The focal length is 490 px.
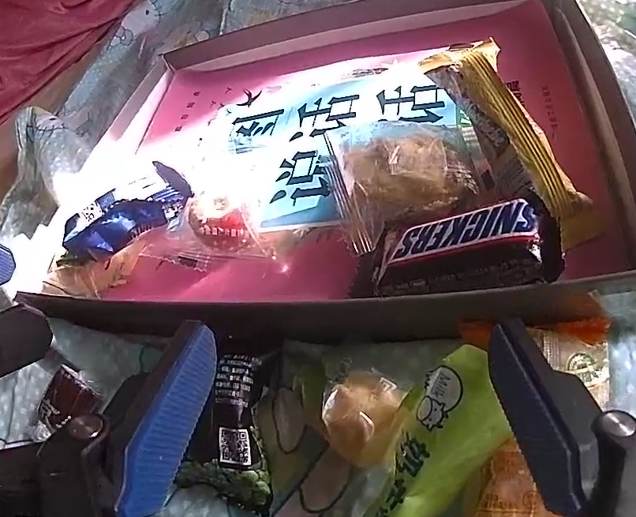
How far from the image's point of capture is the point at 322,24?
1.032 ft

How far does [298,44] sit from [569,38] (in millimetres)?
191

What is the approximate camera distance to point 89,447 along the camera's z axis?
0.07 metres

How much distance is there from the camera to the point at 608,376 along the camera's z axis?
132 mm

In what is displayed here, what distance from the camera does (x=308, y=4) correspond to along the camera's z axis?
0.40 metres

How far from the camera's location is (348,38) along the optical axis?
12.46 inches

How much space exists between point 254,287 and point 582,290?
13.9 centimetres

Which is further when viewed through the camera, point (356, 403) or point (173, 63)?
point (173, 63)

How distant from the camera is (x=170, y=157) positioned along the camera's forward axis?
31.2cm

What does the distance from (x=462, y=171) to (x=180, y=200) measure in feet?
0.41

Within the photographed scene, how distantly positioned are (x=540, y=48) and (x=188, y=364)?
0.25 meters

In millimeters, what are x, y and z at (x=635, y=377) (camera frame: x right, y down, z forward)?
(109, 45, 139)

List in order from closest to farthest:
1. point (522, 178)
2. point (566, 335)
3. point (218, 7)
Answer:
1. point (566, 335)
2. point (522, 178)
3. point (218, 7)

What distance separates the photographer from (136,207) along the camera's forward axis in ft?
0.67

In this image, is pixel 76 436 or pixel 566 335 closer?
pixel 76 436

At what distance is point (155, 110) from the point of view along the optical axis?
1.147 feet

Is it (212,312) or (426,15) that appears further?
(426,15)

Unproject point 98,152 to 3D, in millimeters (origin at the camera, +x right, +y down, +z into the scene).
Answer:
(-150, -67, 299)

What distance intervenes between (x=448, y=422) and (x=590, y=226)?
0.315 ft

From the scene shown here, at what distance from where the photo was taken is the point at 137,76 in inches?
16.58

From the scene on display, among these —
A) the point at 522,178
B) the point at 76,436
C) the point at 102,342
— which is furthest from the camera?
the point at 102,342

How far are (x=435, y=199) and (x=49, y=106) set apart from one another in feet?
1.73

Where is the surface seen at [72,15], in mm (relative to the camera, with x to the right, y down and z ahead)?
(-372, -344, 585)
